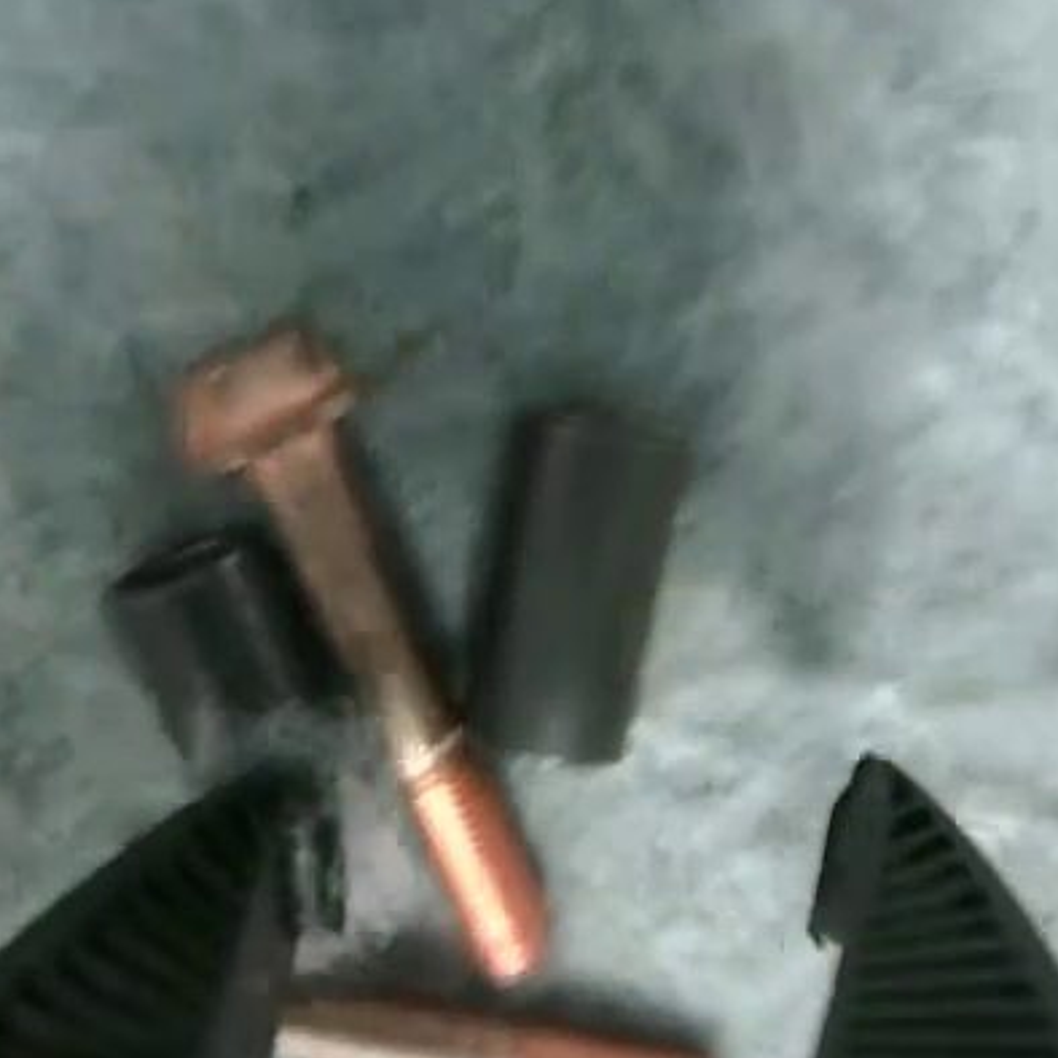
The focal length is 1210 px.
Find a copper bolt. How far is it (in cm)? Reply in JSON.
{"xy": [264, 404], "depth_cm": 11.8}
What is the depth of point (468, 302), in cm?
12.3
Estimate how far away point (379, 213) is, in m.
0.121
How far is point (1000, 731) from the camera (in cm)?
13.6
